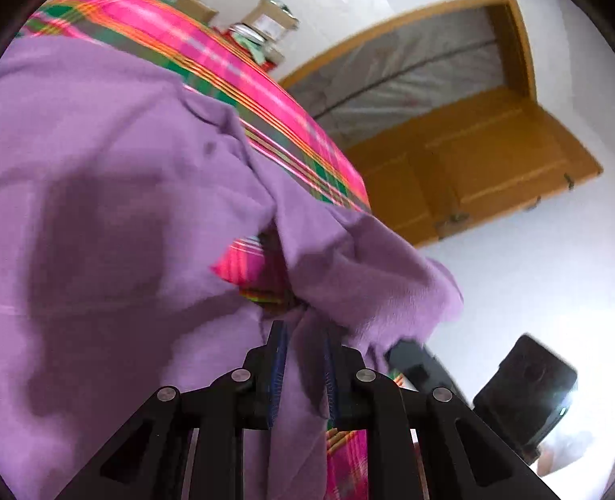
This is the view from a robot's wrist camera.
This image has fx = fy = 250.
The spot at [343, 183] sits 49.8 centimetres from the camera.
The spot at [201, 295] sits 15.3 centimetres from the camera.
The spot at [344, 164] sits 56.7 centimetres from the camera.
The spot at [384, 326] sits 12.7 centimetres from the camera.
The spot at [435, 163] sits 125.7 centimetres from the camera.
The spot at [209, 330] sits 14.4 centimetres from the camera.
